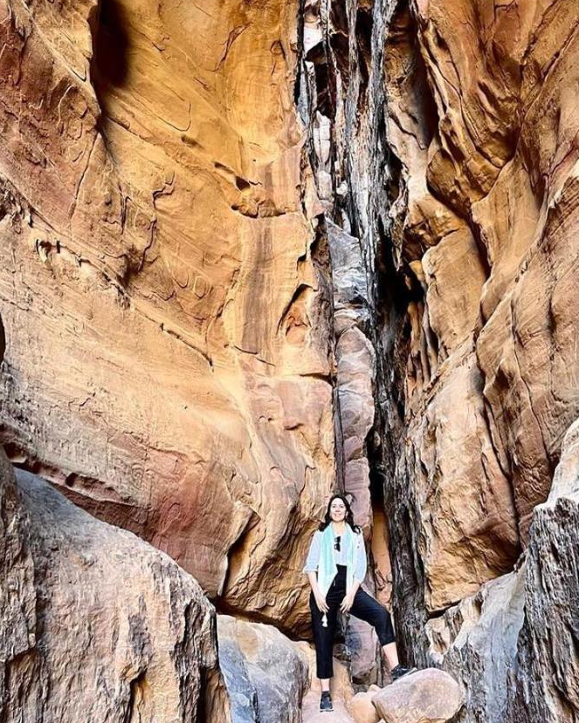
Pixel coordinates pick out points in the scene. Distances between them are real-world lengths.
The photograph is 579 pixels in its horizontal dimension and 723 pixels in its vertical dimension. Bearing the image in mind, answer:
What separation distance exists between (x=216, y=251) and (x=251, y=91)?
300cm

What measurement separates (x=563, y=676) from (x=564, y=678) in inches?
0.4

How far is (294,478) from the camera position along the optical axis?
23.9ft

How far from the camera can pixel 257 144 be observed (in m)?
9.04

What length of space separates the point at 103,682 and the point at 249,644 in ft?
12.2

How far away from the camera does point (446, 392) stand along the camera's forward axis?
8.26 metres

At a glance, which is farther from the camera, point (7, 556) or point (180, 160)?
point (180, 160)

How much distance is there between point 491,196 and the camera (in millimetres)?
7474

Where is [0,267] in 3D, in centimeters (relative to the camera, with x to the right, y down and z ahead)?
(-206, -68, 476)

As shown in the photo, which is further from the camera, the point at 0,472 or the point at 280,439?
the point at 280,439

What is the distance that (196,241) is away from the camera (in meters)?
7.38

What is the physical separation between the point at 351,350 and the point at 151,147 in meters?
13.3

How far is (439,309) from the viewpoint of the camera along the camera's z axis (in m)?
9.40

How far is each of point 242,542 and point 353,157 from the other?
51.9 feet

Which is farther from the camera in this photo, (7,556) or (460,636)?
(460,636)

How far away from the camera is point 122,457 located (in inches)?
206

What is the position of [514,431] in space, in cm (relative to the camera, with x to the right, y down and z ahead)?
(222, 69, 603)

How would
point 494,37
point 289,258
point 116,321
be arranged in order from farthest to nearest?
1. point 289,258
2. point 494,37
3. point 116,321

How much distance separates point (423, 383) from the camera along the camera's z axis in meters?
10.5

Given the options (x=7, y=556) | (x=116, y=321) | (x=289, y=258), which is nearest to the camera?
(x=7, y=556)

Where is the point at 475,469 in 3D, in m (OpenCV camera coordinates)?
(2.15, 1.25, 7.10)

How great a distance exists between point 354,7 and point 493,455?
44.2 feet

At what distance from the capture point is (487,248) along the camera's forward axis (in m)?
7.51
